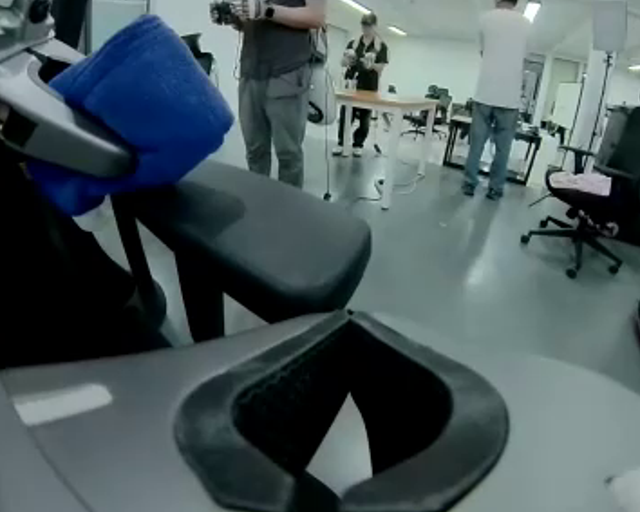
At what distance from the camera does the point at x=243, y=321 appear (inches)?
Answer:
42.4 in
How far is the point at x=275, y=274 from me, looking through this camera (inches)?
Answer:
4.7 in
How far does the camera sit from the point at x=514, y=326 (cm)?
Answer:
104.1 cm
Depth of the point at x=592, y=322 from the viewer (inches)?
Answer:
38.2 in
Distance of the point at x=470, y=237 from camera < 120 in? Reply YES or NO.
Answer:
YES
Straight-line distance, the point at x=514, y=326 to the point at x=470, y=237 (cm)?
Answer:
70.9 cm
